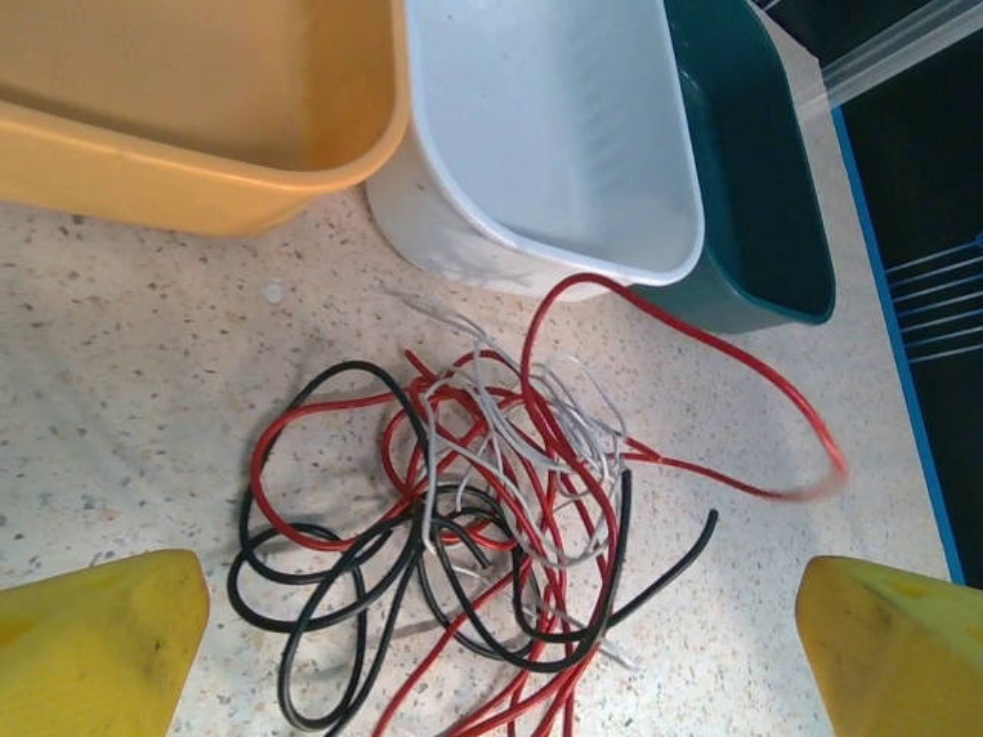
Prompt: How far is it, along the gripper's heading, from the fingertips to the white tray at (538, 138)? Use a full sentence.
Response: Counting only the direction the gripper points, the white tray at (538, 138) is ahead of the jaw tips by 0.287m.

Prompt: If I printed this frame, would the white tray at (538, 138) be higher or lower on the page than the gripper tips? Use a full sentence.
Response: In the frame, the white tray at (538, 138) appears higher than the gripper tips.

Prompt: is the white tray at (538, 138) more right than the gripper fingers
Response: yes

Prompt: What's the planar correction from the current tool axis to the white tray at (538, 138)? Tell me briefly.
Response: Move the gripper 0.019m right and 0.035m up.

